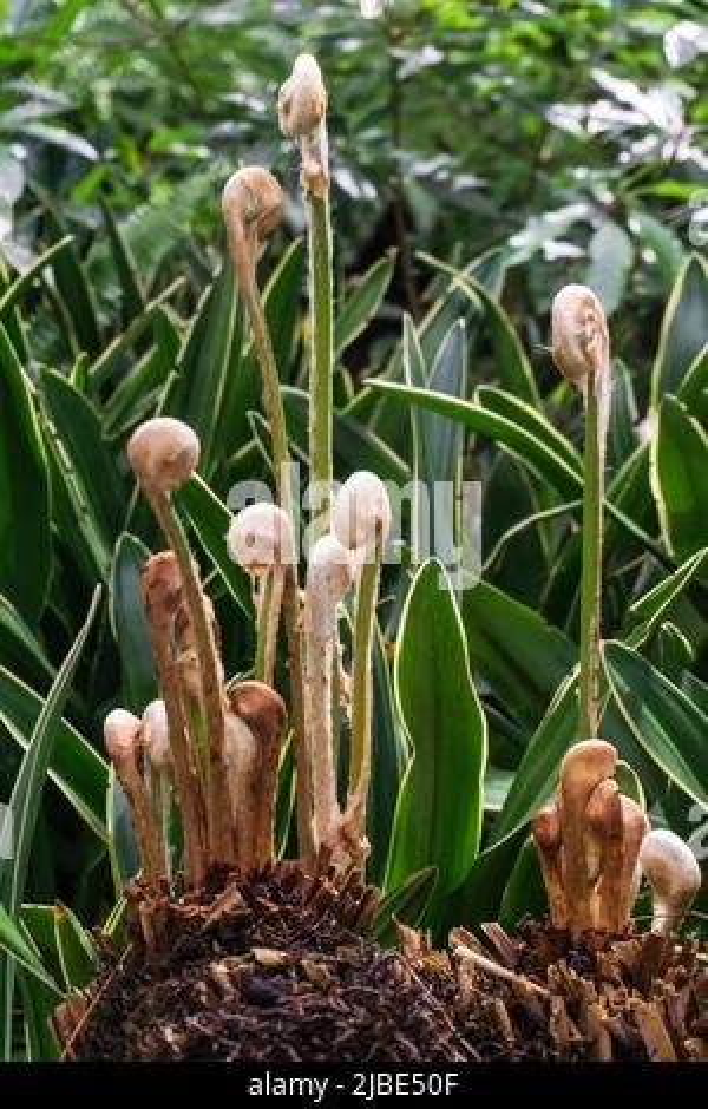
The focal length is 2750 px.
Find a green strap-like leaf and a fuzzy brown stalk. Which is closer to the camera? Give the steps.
Green strap-like leaf: at (437, 739), depth ≈ 178.0 cm
Fuzzy brown stalk: at (246, 246), depth ≈ 156.0 cm
Depths: 156.0 < 178.0
Closer: fuzzy brown stalk
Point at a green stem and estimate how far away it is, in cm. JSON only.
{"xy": [593, 555], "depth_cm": 157.2}
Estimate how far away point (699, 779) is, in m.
1.810
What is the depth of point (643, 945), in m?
1.482
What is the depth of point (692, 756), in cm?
181.3
